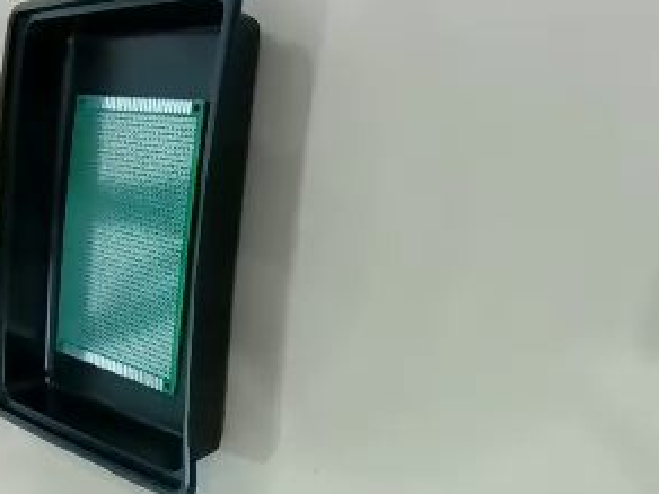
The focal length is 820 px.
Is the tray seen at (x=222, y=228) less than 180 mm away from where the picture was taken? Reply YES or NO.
NO
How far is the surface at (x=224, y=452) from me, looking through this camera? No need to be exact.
Looks like 311 mm.
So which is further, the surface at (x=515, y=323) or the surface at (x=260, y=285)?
The surface at (x=260, y=285) is more distant.
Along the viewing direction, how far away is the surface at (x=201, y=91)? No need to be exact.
Approximately 312 mm.
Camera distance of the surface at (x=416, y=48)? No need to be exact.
The camera is 262 mm from the surface at (x=416, y=48).
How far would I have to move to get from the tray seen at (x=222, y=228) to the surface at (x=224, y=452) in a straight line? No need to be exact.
I'd say 91 mm.
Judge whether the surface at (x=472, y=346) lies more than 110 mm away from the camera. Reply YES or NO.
YES
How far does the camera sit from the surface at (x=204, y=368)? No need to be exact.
Looks like 285 mm.
